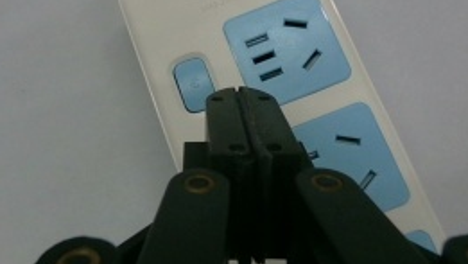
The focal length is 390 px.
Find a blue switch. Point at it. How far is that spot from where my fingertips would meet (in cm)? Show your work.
Where the fingertips would meet: at (239, 119), depth ≈ 11.4 cm
Blue switch: at (190, 72), depth ≈ 13.4 cm
Forward = object depth − fingertip depth = 13.4 − 11.4 = 2.0 cm
Right of the fingertips ≈ -1.5 cm
Down from the fingertips ≈ -1.5 cm
Total distance = √(forward² + right² + down²) = √(2.0² + (-1.5)² + (-1.5)²) = 2.9 cm
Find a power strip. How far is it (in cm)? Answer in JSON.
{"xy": [234, 18], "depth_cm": 13.6}
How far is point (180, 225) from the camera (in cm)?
6.0
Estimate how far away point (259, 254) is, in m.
0.08
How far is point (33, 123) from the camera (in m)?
0.17
